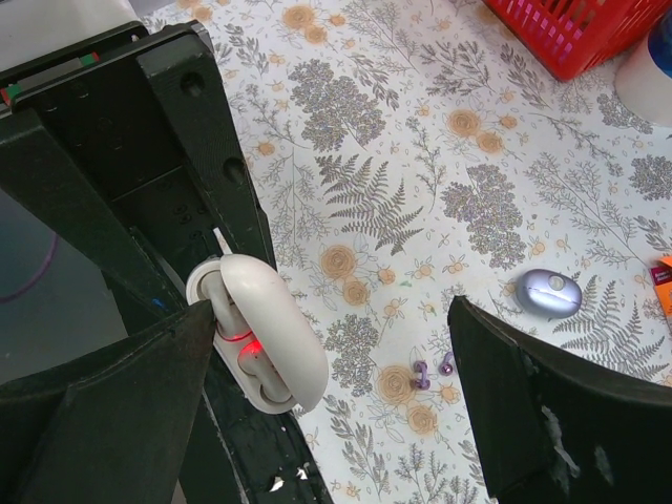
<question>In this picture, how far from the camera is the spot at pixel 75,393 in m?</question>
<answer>0.070m</answer>
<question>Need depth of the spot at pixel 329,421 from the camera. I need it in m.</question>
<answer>0.422m</answer>
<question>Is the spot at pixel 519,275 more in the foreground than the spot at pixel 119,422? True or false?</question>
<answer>False</answer>
